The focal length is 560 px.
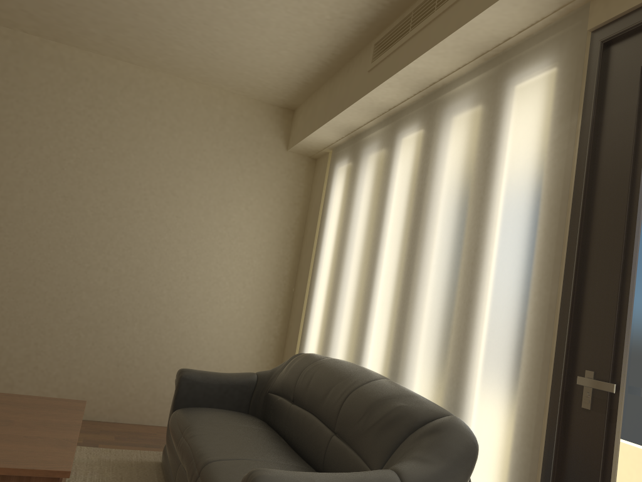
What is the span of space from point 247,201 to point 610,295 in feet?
11.9

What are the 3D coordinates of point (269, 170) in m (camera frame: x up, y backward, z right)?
(0.66, -5.18, -0.48)

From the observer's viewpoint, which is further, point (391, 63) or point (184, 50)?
point (184, 50)

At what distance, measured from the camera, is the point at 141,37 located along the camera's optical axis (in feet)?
13.9

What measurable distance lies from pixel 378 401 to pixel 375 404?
0.06 feet

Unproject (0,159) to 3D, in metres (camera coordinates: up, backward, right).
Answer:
(0.65, -4.41, -2.55)

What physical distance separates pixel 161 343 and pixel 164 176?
4.72 ft

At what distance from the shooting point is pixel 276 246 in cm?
516

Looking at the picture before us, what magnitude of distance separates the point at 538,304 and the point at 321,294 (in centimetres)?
242

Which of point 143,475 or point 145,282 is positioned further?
point 145,282

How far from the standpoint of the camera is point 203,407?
3.61 m

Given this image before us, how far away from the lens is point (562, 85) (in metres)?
2.30

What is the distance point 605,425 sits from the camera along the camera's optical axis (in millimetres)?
1844

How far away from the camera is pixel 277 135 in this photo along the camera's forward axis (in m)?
5.22

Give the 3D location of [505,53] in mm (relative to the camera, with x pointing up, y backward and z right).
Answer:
(921, -2727, 902)

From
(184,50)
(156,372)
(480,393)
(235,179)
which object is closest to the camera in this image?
(480,393)

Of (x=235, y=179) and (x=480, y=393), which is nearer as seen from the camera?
(x=480, y=393)

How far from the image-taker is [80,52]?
466 cm

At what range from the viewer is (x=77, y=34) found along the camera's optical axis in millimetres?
4388

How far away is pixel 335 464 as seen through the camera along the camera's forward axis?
8.34 feet

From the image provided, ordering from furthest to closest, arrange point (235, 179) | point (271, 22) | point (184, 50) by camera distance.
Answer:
point (235, 179), point (184, 50), point (271, 22)

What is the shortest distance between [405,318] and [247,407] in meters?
1.41

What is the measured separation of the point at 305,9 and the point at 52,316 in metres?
3.08
